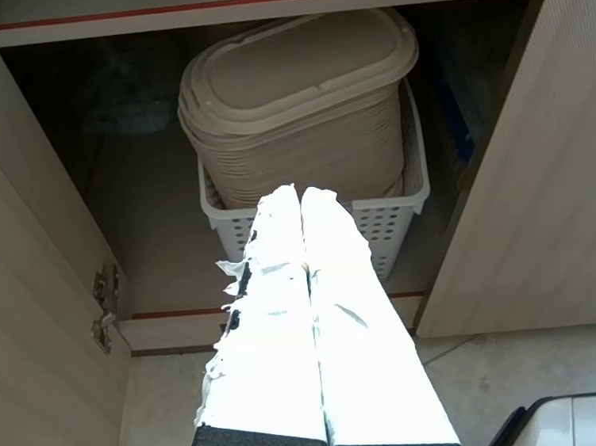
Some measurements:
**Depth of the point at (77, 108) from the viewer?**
0.953 m.

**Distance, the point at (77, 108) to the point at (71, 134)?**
0.051 m.

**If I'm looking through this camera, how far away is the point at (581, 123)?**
0.413 m.

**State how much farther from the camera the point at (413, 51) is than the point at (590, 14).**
0.190 m.

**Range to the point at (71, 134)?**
0.948 m.

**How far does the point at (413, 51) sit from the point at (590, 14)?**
0.206 m.

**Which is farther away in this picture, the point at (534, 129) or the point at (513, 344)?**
The point at (513, 344).

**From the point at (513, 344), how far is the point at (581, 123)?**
0.459 m.

